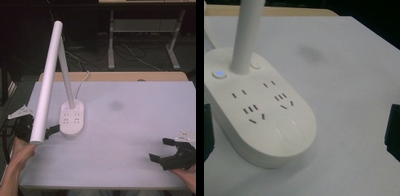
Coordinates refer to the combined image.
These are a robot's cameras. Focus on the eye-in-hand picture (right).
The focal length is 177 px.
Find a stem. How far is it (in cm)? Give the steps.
Location: (246, 37)
Endpoints: (236, 34), (256, 38)
Span in the image = √((256 − 236)² + (38 − 34)²) = 20 px
Real span ≈ 2.2 cm
Depth = focal length × real span ÷ span in the image = 177 × 2.2 ÷ 20 = 19.5 cm
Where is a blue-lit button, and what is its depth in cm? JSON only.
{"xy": [219, 73], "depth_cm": 20.9}
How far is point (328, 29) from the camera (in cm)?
51.0
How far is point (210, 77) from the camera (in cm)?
20.4
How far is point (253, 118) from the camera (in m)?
0.185
